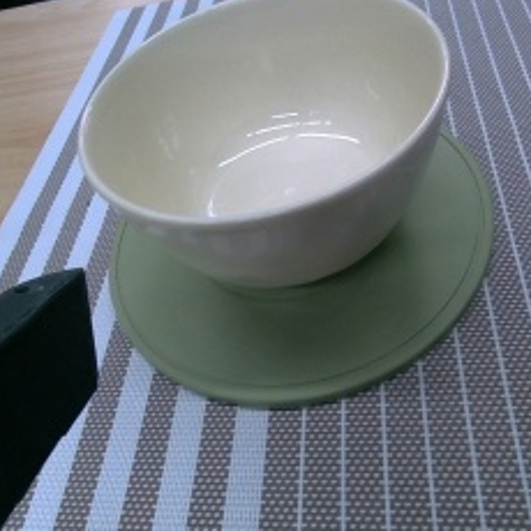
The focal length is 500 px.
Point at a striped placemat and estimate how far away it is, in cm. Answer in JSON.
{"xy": [527, 439], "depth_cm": 14.7}
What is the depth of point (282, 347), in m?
0.176
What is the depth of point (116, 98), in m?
0.184
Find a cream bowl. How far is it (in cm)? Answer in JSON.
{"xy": [271, 139], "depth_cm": 22.2}
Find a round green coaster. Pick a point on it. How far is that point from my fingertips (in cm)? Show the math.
Where the fingertips would meet: pixel (336, 282), depth ≈ 11.2 cm
Round green coaster: pixel (317, 324), depth ≈ 17.8 cm
Ahead = object depth − fingertip depth = 17.8 − 11.2 = 6.6 cm
Right of the fingertips ≈ -0.2 cm
Down from the fingertips ≈ 1.9 cm
Straight-line distance = √(ahead² + right² + down²) = √(6.6² + (-0.2)² + 1.9²) = 6.9 cm
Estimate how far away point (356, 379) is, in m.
0.164
